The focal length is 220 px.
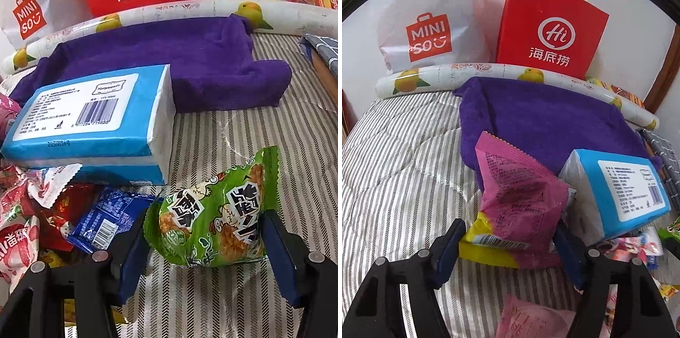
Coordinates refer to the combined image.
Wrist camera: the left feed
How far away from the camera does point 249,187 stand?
0.323 ft

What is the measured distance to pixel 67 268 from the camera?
0.255ft

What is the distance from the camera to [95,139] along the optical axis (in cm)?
13.9

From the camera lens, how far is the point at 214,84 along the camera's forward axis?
0.19m

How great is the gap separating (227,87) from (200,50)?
0.467 feet

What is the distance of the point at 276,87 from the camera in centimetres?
18.2

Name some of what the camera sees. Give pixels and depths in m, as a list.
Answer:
- green snack bag (214, 217): 0.100 m
- striped bedcover (312, 181): 0.151 m

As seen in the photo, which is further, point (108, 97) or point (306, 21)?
point (306, 21)

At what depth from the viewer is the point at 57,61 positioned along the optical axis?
1.088ft

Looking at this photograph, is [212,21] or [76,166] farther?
[212,21]

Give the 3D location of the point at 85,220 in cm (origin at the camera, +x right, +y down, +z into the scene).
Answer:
(-6.0, 3.6, 14.6)

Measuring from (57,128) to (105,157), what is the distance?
47 millimetres

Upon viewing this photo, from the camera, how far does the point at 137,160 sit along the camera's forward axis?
0.15 metres

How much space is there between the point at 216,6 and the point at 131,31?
0.496 feet

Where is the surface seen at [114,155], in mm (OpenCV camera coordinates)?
(-37, -9, 147)

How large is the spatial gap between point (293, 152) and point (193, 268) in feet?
0.41

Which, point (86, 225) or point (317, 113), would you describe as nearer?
point (86, 225)

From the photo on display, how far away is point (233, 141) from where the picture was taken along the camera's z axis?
0.19 meters
